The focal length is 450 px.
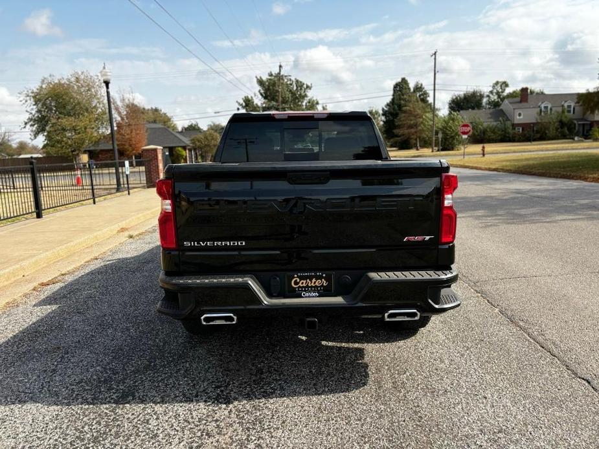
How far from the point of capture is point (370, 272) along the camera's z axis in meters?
3.19

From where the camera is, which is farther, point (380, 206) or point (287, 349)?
point (287, 349)

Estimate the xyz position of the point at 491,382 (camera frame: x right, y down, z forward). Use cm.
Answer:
(137, 113, 323)

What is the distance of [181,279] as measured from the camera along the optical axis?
312 centimetres

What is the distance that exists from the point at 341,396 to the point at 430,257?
1.15 m

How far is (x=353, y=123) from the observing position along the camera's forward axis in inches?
187

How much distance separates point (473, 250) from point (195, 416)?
18.3 feet

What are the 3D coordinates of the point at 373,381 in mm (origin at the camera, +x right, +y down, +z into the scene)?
(545, 1149, 3299)

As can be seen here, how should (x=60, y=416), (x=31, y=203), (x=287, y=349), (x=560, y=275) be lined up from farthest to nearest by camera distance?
(x=31, y=203) → (x=560, y=275) → (x=287, y=349) → (x=60, y=416)

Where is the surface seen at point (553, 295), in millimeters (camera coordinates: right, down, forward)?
(2819, 793, 4992)

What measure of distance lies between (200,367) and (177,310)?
2.13ft

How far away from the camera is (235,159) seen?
4.73 metres

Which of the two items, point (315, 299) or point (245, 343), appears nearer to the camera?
point (315, 299)

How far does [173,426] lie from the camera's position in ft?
9.15

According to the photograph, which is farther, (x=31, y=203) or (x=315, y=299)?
(x=31, y=203)

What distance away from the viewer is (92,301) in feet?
17.3

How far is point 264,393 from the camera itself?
10.4ft

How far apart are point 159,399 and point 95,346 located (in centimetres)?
125

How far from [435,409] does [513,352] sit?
1170 millimetres

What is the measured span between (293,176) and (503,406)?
80.3 inches

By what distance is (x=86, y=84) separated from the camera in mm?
53156

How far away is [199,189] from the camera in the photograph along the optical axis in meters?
3.05

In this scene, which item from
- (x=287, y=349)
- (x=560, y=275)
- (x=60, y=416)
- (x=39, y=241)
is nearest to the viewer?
(x=60, y=416)
